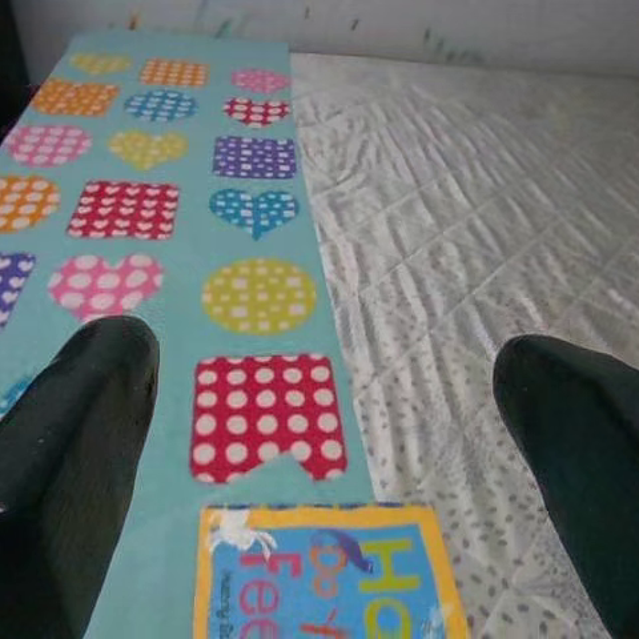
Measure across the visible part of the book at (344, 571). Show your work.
True size ≈ 18.0 cm
Edges: (199, 571), (451, 571)
Size in the image = 451 - 199 = 252 px
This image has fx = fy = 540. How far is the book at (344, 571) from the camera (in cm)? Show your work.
Distance = focal length · true size / size in the image = 540 · 18.0 / 252 = 38.6 cm
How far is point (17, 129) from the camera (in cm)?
83.2
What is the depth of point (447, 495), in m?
0.451
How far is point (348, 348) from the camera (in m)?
0.567
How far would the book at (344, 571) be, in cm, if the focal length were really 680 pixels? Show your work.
Distance = focal length · true size / size in the image = 680 · 18.0 / 252 = 48.6 cm
